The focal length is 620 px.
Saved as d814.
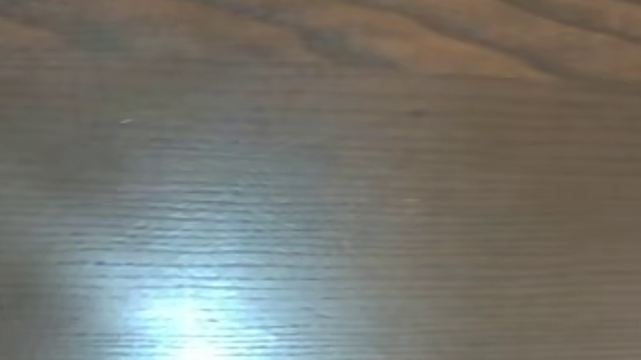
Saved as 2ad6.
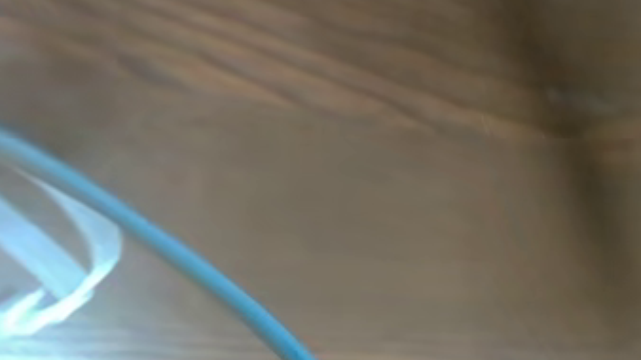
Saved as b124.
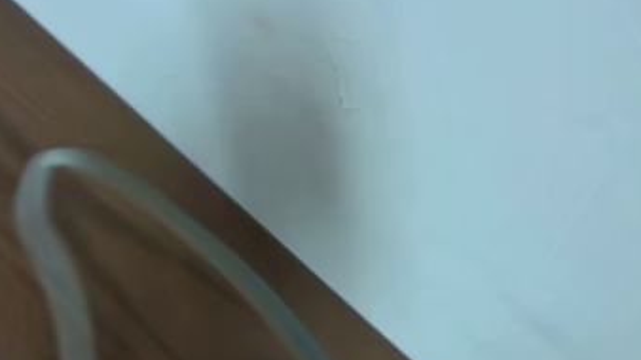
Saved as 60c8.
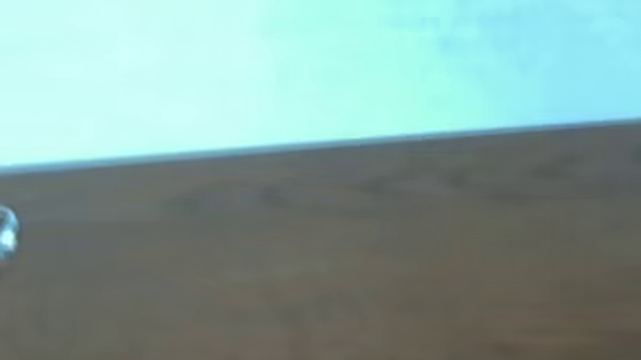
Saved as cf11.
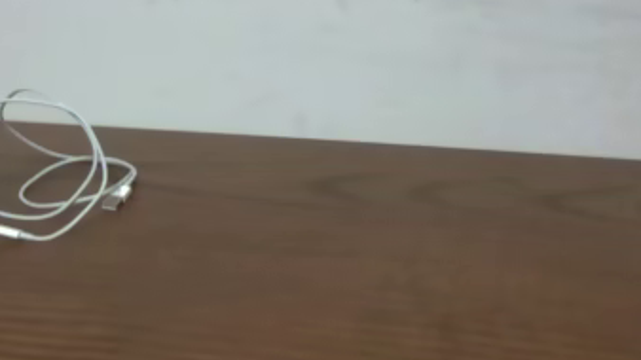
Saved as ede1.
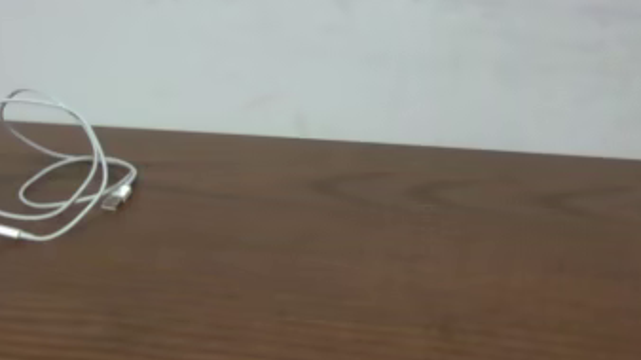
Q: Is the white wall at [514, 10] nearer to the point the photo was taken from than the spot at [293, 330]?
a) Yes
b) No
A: b
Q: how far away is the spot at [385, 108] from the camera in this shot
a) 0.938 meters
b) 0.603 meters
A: b
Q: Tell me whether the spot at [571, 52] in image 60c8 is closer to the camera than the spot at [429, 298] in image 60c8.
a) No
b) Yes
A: a
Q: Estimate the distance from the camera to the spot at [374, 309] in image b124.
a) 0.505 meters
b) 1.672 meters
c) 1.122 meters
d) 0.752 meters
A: a
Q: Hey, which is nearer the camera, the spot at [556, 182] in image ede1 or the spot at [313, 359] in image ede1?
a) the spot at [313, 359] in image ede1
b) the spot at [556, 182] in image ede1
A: a
